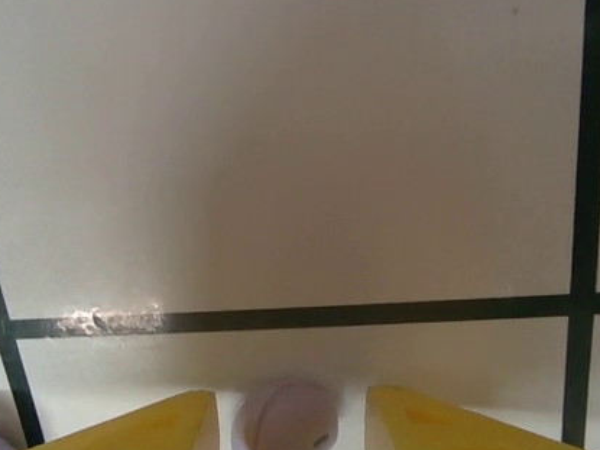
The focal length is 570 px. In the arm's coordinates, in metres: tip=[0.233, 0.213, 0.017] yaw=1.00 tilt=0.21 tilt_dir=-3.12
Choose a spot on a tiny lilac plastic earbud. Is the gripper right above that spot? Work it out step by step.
Tiny lilac plastic earbud: pixel (282, 437)
Spot straight below the gripper: (292, 408)
Error right in the image ≈ -0.002 m
Error up in the image ≈ -0.005 m
Image right, in the arm's axes = (cos(yaw), sin(yaw)) = (cos(1.00), sin(1.00)) = (0.540, 0.841)
Image up, in the arm's axes = (-sin(yaw), cos(yaw)) = (-0.841, 0.540)
Move = error right * image right + error up * image up = -0.002 * (0.540, 0.841) + (-0.005) * (-0.841, 0.540) = (0.003, -0.004) m
Target = tip + move = (0.233, 0.213) + (0.003, -0.004) = (0.236, 0.209) m
Length of the move = sqrt(0.003^2 + (-0.004)^2) = 0.005 m
Lined up (within 0.02 m)? 0.005 < 0.02, so yes
